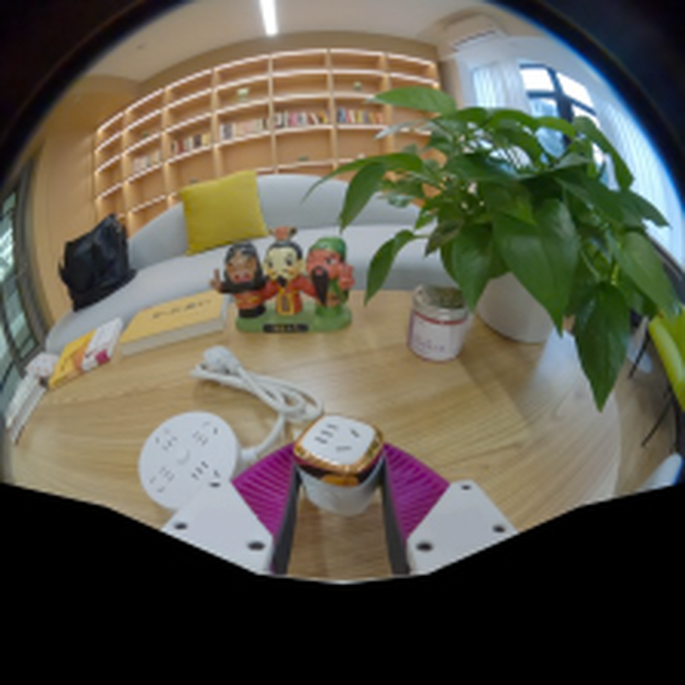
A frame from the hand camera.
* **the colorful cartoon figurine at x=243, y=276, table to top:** 4.5 in
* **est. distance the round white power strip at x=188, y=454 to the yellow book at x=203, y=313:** 10.4 in
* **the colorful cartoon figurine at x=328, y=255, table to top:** 4.3 in
